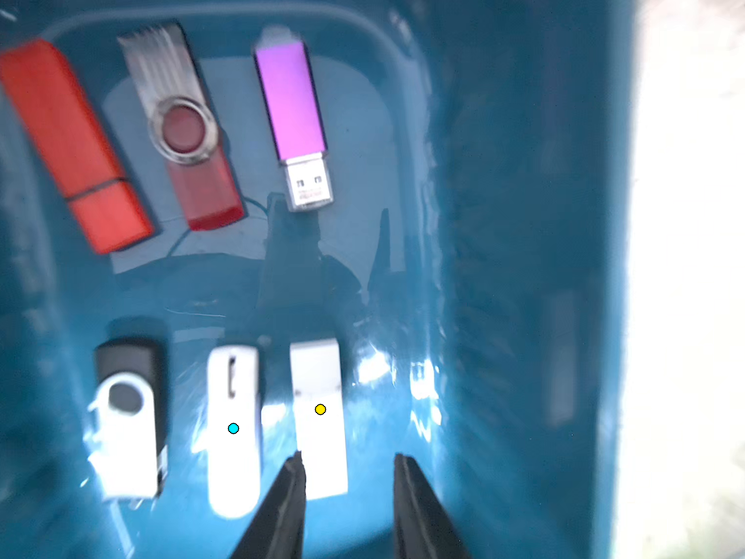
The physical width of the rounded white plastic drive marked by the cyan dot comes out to 2 centimetres.
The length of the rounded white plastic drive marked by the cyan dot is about 6 centimetres.
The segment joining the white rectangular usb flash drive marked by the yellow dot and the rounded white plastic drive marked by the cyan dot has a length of 3 centimetres.
